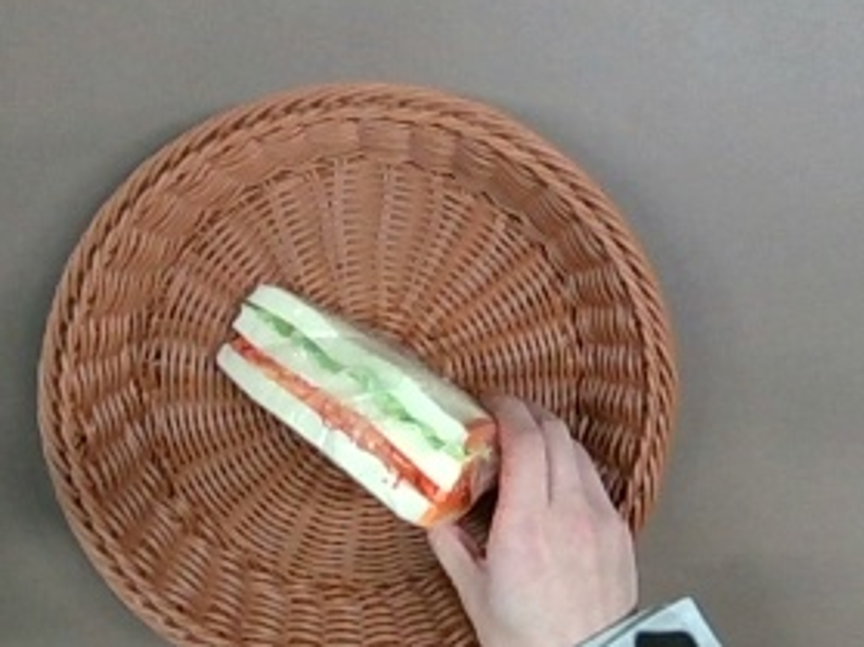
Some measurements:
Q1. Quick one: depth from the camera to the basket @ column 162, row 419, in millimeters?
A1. The depth is 589 mm.

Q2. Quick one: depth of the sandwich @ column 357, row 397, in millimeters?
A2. The depth is 509 mm.

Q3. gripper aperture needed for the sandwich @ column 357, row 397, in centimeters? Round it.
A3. It's about 5 cm across.

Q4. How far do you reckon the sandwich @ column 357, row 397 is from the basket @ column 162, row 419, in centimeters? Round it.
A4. I get 13 cm.

